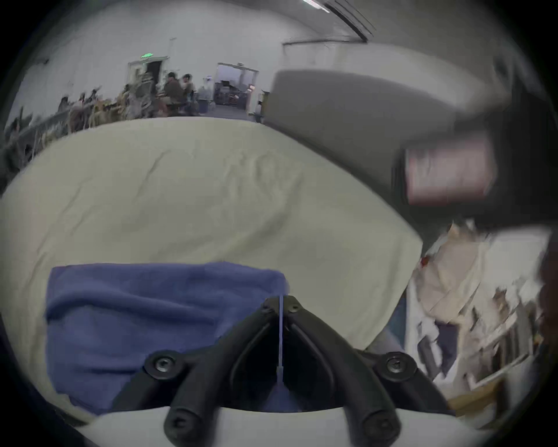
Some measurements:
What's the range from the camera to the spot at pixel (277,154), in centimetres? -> 62.7
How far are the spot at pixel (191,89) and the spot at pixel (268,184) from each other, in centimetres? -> 475.0
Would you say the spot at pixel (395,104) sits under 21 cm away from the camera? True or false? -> False.
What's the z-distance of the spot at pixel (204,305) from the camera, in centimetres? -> 11.8
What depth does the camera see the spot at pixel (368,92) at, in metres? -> 0.524
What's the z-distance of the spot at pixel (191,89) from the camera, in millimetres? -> 2909
